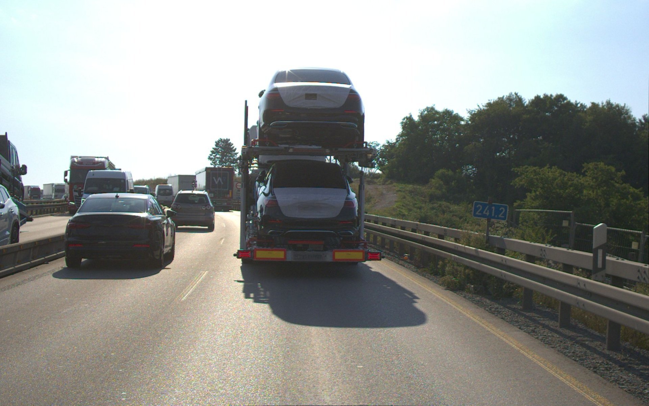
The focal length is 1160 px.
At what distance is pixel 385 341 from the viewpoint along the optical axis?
11828mm

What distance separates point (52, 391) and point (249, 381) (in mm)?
1565

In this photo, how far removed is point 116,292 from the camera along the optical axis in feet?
55.7

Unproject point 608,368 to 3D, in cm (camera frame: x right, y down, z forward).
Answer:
(253, 149, 1025)

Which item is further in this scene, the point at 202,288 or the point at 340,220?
the point at 340,220

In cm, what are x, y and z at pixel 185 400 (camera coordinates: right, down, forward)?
(-100, 147, 850)

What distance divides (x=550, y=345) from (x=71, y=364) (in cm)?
482

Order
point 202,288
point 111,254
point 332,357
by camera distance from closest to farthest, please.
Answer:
1. point 332,357
2. point 202,288
3. point 111,254

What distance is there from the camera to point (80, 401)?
832 cm

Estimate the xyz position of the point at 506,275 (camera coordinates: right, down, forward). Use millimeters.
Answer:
(2518, 1042, 15811)

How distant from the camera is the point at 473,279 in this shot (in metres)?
18.6

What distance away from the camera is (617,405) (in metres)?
8.41

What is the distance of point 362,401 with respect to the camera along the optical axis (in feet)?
27.5

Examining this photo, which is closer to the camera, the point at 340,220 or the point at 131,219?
the point at 340,220

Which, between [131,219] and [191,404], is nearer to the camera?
[191,404]

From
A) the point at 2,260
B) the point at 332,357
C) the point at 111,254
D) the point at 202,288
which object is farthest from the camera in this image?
the point at 111,254

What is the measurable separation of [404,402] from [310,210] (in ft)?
37.3

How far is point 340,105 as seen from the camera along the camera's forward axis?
64.5ft

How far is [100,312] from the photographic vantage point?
14.5 metres

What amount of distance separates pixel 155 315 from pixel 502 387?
6.12 m

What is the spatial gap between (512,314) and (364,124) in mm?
6055

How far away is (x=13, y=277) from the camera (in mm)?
19801

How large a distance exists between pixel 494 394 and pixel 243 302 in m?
7.36
